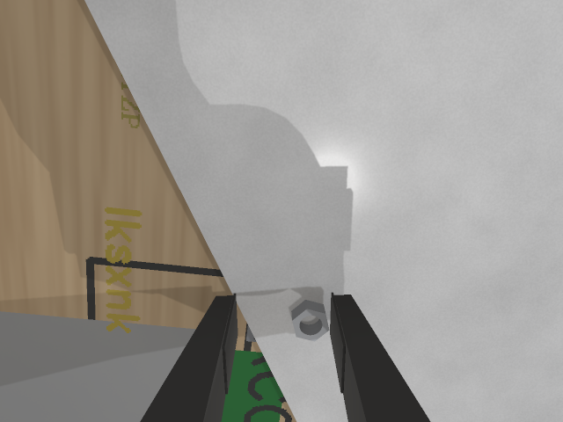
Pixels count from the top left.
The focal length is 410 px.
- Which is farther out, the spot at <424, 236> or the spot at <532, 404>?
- The spot at <532, 404>, it's more distant.
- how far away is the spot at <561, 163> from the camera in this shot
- The spot at <561, 163> sits about 5.6 inches away.
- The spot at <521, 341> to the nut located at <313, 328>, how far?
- 3.4 inches
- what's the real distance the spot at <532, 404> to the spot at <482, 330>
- roughly 1.9 inches
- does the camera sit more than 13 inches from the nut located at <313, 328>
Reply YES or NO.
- NO
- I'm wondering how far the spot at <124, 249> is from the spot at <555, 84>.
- 6.3 inches
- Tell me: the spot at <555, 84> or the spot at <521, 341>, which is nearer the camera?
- The spot at <555, 84> is nearer.
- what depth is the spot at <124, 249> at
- Somewhere near 6.0 inches.
